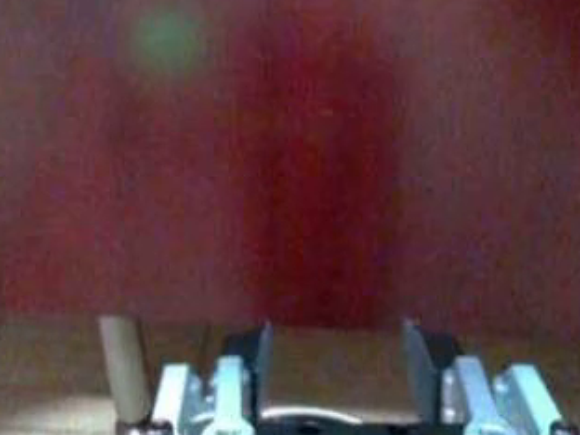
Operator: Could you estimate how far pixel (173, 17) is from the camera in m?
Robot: approx. 0.454 m
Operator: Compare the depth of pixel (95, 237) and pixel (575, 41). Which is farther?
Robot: pixel (95, 237)
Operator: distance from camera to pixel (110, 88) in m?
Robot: approx. 0.484 m
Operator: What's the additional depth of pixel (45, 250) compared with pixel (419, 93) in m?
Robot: approx. 0.096 m
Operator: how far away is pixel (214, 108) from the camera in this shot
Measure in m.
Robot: approx. 0.486 m
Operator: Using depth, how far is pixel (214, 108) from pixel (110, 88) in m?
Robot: approx. 0.084 m
